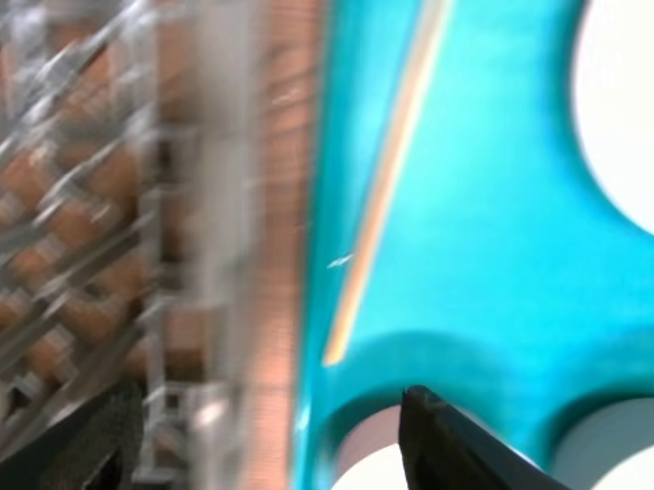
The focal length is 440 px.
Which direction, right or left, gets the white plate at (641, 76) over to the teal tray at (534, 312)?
left
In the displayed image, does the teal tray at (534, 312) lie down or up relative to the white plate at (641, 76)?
down
